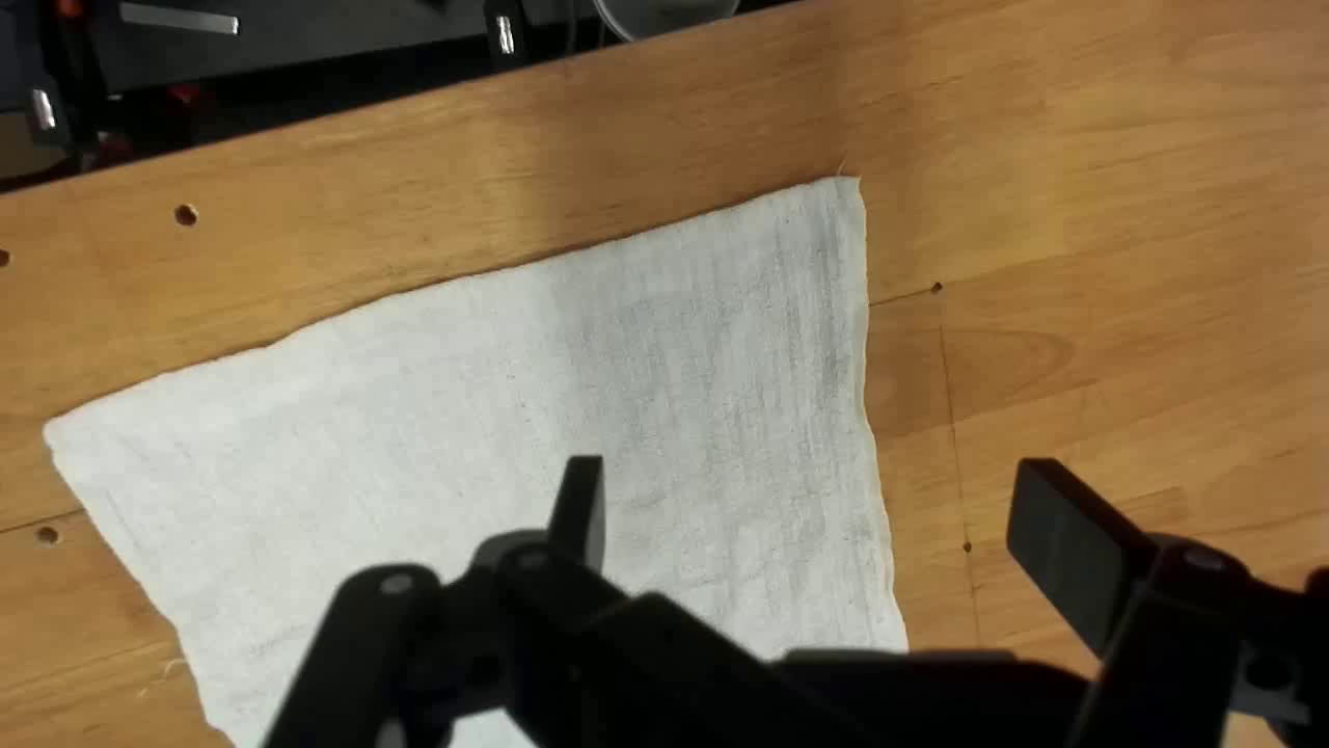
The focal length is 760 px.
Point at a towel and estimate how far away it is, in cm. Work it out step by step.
Location: (707, 417)
Endpoints: (99, 530), (863, 413)
Size in the image = √((863 − 99)² + (530 − 413)²) = 773 px
True size ≈ 37.5 cm
Depth = focal length × true size / size in the image = 760 × 37.5 / 773 = 36.9 cm
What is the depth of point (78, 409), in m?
0.345
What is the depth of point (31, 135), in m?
0.361
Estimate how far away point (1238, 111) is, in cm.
36.4
